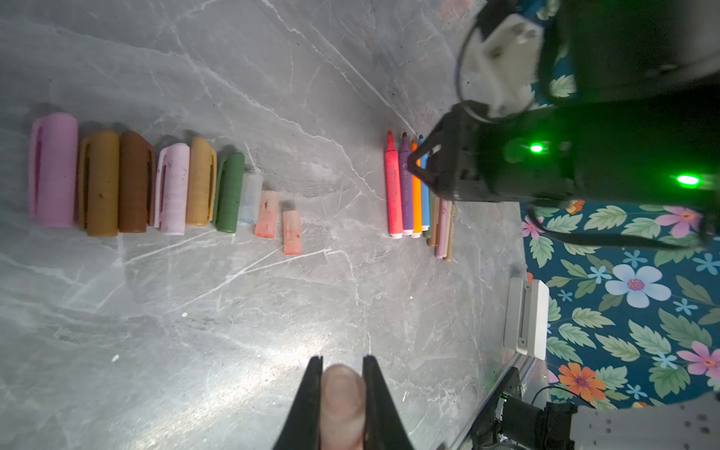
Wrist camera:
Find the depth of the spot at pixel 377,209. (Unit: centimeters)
30.0
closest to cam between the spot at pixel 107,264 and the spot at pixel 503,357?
spot at pixel 107,264
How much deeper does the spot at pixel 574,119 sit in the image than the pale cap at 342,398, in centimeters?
6.5
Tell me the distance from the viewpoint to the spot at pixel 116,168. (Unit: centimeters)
14.8
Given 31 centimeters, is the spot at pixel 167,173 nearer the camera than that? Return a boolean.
true
